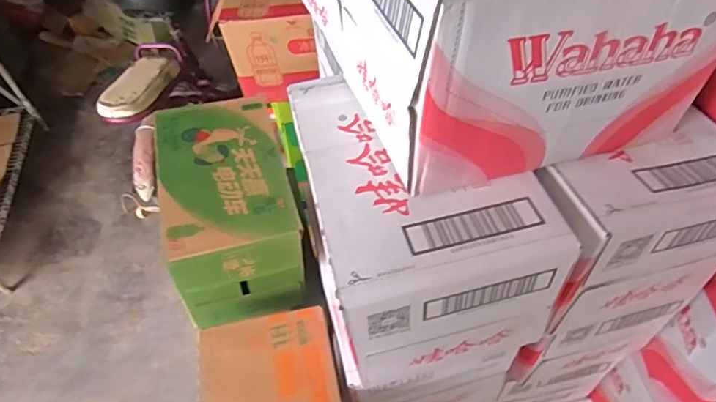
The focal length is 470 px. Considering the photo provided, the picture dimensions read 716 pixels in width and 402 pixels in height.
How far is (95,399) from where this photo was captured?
1383 millimetres

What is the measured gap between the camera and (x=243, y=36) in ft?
3.096

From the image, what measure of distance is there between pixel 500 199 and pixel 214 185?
1.345 feet

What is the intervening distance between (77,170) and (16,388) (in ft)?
2.788

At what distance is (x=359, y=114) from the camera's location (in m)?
0.644

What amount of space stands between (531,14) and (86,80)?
223.1cm

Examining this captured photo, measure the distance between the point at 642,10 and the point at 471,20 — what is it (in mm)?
177

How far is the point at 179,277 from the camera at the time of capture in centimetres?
63.7

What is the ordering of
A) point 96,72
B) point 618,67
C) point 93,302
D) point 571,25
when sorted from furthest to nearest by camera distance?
point 96,72
point 93,302
point 618,67
point 571,25

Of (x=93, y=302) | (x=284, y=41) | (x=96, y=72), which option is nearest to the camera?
(x=284, y=41)

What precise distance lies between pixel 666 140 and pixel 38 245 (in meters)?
1.834

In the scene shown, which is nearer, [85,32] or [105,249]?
[105,249]

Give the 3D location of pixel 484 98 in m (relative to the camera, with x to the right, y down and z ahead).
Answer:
(0.121, -0.098, 0.450)

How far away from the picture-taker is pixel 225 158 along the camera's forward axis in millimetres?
733

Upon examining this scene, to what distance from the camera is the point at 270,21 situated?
92.4 centimetres

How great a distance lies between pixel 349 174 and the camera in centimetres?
57.5

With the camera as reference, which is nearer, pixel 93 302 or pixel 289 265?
pixel 289 265

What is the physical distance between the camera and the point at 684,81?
1.728 ft

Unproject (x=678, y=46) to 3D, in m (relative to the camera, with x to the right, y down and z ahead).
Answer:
(0.321, -0.155, 0.473)

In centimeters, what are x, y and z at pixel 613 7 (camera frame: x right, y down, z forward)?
(22.9, -17.4, 42.1)

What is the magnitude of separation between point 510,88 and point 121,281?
149.5cm

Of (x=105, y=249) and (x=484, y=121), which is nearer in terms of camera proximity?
(x=484, y=121)

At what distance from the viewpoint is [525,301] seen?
0.547 m
